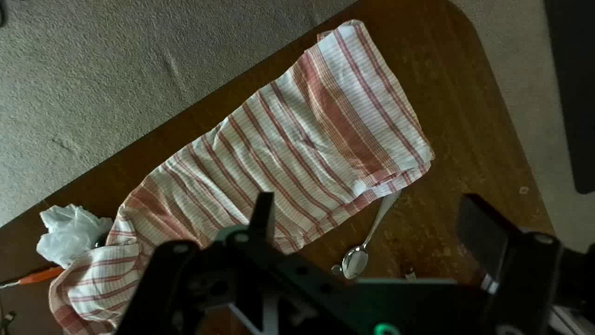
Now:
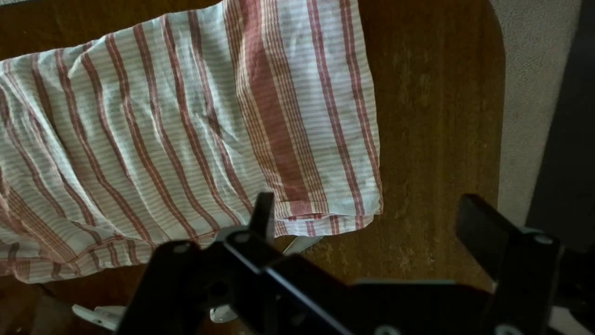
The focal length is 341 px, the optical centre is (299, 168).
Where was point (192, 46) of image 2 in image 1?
[279, 102]
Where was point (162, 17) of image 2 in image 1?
[256, 93]
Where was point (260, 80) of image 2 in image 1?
[328, 105]
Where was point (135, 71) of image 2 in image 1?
[250, 130]
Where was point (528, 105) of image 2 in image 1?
[523, 36]
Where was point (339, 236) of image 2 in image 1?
[412, 185]
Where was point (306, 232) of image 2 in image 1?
[389, 191]
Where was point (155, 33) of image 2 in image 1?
[254, 104]
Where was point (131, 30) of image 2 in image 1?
[241, 107]
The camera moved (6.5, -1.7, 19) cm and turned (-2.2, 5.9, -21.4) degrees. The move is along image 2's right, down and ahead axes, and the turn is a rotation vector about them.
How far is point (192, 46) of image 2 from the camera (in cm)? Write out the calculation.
In image 1: (279, 102)
Lens distortion: small
Corrected for the turn = (279, 102) rotated by (2.2, -5.9, 21.4) degrees = (272, 79)
Shift in x = 272 − 192 = 80 px
Pixels from centre = 272 − 299 = -27 px
Depth = (focal length × move right − pixels from centre × move ahead) ÷ shift = (341 × 6.5 − (-27) × 19) ÷ 80 = (2216.5 − (-513)) ÷ 80 = 2729.5 ÷ 80 = 34.1 cm
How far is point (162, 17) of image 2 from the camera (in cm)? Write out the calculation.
In image 1: (256, 93)
Lens distortion: small
Corrected for the turn = (256, 93) rotated by (2.2, -5.9, 21.4) degrees = (254, 61)
Shift in x = 254 − 162 = 92 px
Pixels from centre = 254 − 299 = -45 px
Depth = (focal length × move right − pixels from centre × move ahead) ÷ shift = (341 × 6.5 − (-45) × 19) ÷ 92 = (2216.5 − (-855)) ÷ 92 = 3071.5 ÷ 92 = 33.4 cm
